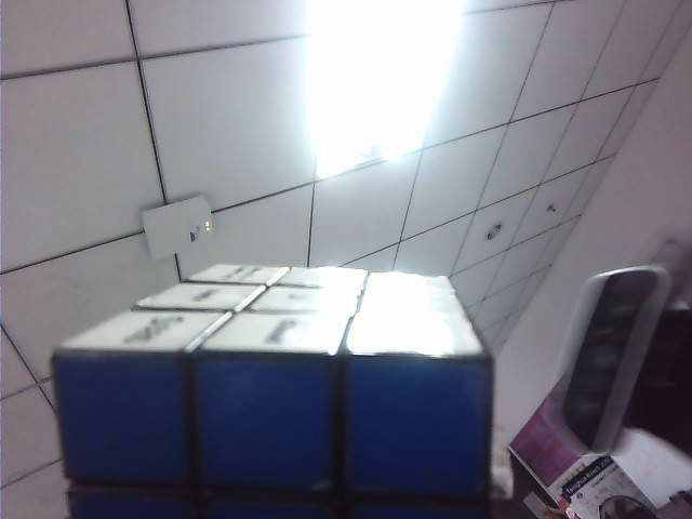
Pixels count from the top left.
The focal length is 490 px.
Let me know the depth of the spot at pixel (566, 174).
The camera is 303.0 cm from the spot at pixel (566, 174).
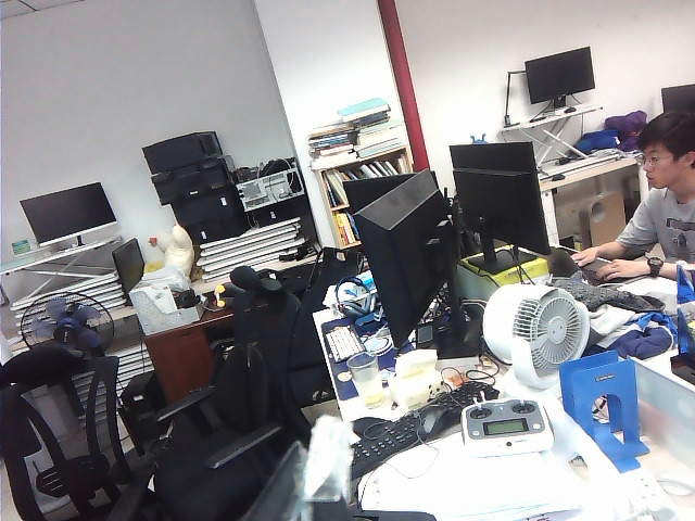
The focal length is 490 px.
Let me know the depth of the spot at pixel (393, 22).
The camera is 336.7 cm from the spot at pixel (393, 22).
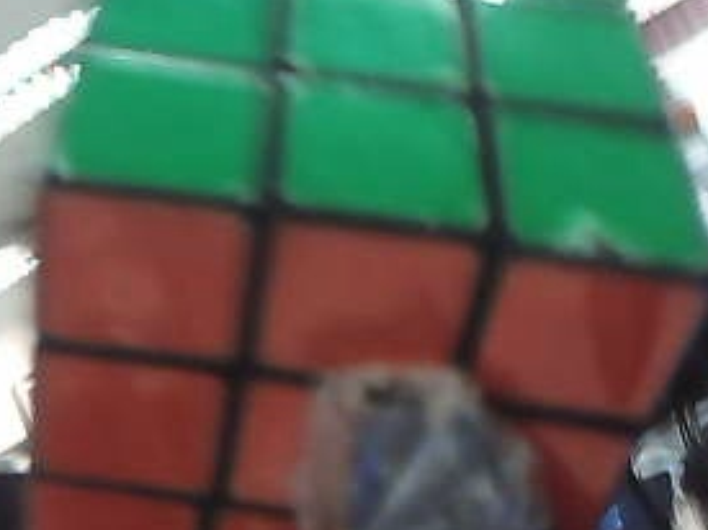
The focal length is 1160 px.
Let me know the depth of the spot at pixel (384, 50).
The camera is 11.8 cm from the spot at pixel (384, 50).
